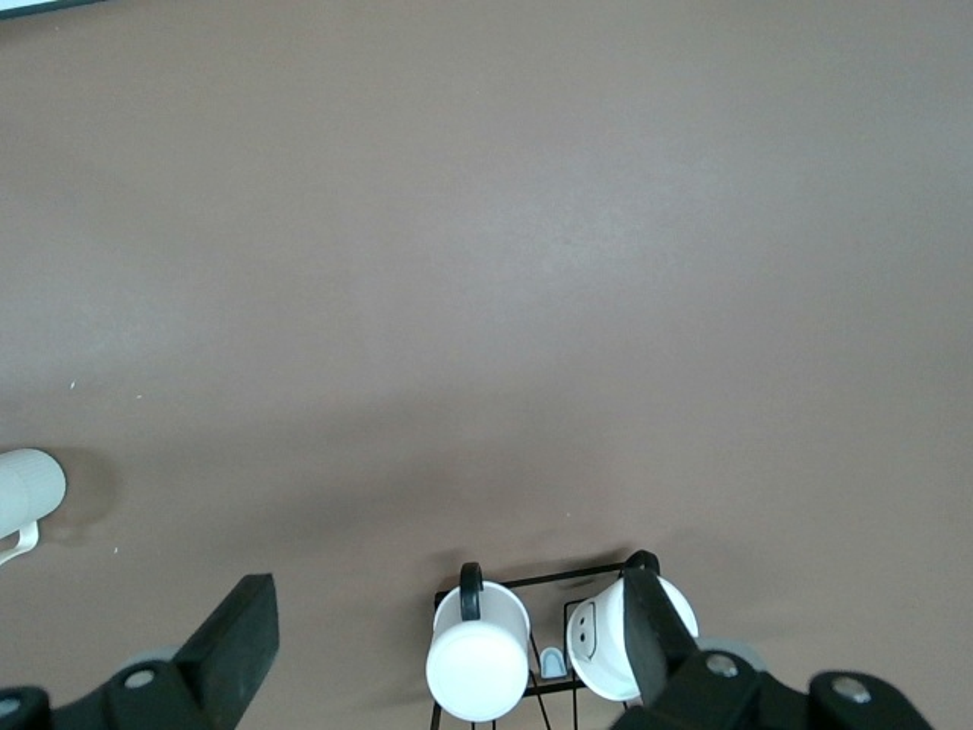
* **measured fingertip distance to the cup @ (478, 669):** 37 centimeters
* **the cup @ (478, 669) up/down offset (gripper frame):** 22 centimeters down
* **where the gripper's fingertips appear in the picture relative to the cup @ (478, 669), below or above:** above
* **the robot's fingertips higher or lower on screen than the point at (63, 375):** lower
